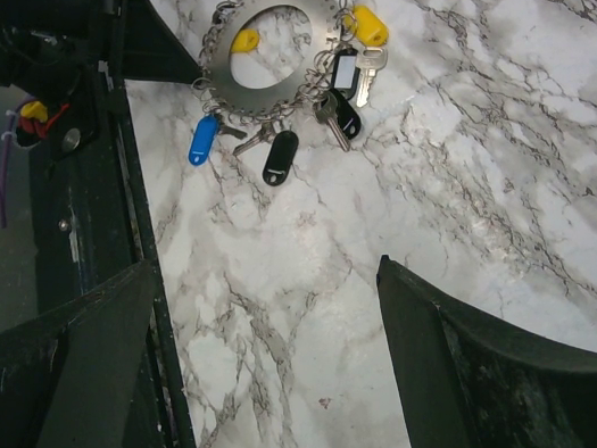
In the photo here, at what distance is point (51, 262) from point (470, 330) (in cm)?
46.5

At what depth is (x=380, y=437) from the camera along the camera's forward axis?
27.8 cm

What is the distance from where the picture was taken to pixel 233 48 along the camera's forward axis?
0.426 metres

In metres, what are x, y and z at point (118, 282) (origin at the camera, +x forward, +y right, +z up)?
(0.124, -0.050, -0.016)

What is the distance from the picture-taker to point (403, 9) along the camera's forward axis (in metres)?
0.359

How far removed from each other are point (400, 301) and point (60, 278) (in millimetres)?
414

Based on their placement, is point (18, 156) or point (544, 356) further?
point (18, 156)

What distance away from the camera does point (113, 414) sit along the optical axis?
0.112 metres

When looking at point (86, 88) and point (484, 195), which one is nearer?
point (484, 195)

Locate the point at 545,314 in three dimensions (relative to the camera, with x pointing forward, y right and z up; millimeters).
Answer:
(260, 141, -52)

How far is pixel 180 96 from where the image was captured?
1.457 ft

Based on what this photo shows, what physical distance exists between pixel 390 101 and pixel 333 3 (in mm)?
118

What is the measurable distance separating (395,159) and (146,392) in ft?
0.888

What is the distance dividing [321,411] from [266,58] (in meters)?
0.301

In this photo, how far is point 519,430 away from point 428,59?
0.320m

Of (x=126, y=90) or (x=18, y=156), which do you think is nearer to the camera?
(x=126, y=90)

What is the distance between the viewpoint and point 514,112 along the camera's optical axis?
0.299 meters

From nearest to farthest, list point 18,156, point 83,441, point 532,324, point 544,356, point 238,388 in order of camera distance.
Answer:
point 544,356 < point 83,441 < point 532,324 < point 238,388 < point 18,156

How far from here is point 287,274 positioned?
0.336 metres

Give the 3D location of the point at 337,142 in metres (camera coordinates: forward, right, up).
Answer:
(0.350, 0.030, 0.064)

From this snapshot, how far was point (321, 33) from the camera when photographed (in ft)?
1.267

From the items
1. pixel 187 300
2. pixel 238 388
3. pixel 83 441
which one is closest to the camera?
pixel 83 441

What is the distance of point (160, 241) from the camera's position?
40.0cm
